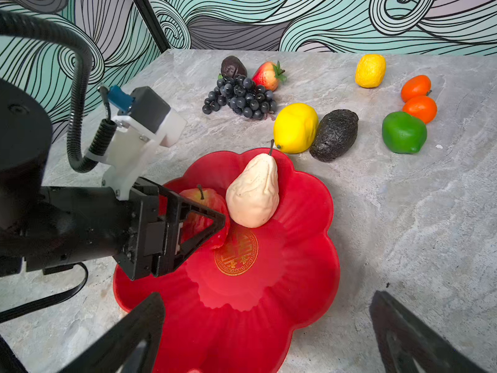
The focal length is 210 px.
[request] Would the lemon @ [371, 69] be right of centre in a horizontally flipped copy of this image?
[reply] no
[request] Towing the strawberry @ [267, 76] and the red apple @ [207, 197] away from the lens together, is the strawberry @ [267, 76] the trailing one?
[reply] no
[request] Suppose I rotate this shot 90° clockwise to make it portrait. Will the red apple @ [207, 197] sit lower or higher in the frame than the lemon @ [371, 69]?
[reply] higher
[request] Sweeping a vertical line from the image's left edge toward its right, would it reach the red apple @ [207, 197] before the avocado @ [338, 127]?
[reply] yes
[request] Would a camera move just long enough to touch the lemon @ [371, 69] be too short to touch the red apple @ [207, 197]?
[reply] no
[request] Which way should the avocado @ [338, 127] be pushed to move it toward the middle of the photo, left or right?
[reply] left
